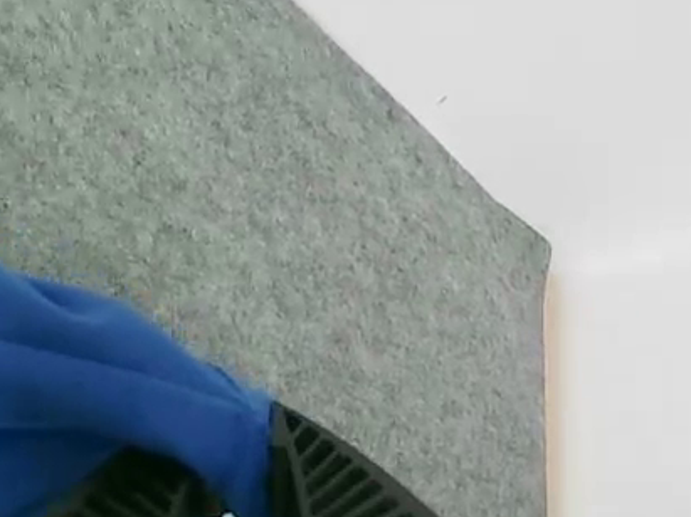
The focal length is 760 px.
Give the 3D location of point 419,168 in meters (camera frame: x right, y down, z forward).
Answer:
(0.044, -0.053, 0.454)

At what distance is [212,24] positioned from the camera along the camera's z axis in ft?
1.153

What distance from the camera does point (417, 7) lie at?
16.36 inches

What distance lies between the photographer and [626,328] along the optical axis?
510 millimetres

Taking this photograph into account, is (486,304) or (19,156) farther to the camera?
(486,304)

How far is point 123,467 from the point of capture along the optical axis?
4.39 inches

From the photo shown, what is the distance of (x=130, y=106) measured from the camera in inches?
11.83

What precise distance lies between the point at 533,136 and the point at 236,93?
0.210 m

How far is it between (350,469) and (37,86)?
21.6 cm

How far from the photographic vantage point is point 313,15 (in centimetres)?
42.2

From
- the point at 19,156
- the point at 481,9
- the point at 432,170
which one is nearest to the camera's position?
the point at 19,156

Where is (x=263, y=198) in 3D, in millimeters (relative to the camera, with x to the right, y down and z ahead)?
(-37, -27, 344)

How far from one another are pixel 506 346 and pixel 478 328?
0.101 ft

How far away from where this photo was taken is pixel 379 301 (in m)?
0.388

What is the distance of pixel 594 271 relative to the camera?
54.4 centimetres

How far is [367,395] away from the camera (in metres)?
0.360

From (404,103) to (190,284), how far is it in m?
0.221

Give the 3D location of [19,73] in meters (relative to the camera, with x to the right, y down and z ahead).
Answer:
(-0.116, -0.066, 0.266)

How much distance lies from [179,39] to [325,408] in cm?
17.5

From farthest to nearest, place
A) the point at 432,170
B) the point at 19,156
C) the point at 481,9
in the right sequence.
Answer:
the point at 432,170, the point at 481,9, the point at 19,156

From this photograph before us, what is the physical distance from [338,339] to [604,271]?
260 millimetres

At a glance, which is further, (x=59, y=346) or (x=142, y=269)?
(x=142, y=269)

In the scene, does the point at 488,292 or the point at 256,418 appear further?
the point at 488,292
